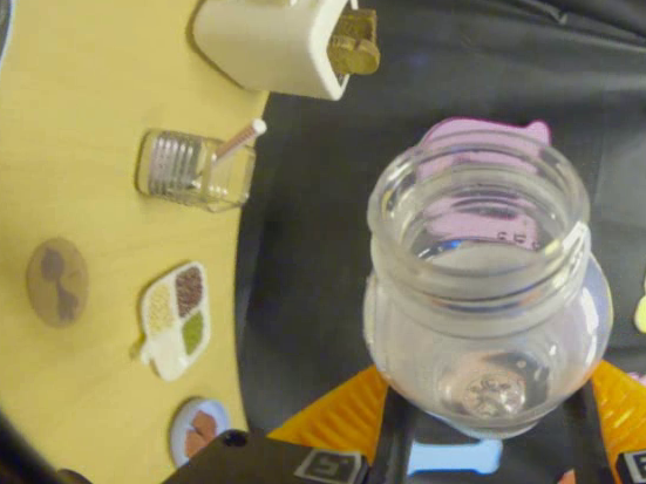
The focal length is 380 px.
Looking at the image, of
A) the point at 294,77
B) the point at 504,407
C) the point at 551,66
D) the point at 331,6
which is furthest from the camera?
the point at 551,66

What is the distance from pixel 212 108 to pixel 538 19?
0.825 m

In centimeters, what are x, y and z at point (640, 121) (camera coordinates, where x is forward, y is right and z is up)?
(68.9, 78.8, 36.4)

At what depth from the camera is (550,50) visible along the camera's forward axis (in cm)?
71.6

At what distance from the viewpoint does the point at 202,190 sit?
38.0 centimetres

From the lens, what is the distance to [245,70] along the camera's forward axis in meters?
0.455

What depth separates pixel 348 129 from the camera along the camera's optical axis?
81.1 cm

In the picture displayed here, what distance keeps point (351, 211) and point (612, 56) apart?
824 millimetres

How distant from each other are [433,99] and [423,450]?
962mm

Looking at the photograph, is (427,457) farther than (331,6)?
Yes

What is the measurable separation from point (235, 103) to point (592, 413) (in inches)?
23.49

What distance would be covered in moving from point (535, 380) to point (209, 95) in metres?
0.515

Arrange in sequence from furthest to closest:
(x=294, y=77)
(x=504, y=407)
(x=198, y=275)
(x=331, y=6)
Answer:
(x=198, y=275)
(x=294, y=77)
(x=331, y=6)
(x=504, y=407)

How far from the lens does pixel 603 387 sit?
8.8cm

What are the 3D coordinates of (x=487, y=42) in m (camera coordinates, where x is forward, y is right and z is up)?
(0.752, 0.351, 0.558)

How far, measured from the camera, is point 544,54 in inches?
28.41

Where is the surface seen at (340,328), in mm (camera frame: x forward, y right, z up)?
(814, 27, -209)

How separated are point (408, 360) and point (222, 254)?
576 millimetres

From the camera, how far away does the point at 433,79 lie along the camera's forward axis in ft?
2.578

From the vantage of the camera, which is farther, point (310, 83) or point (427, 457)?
point (427, 457)

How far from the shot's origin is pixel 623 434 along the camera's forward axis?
0.215 feet

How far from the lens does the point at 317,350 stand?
2.693 ft
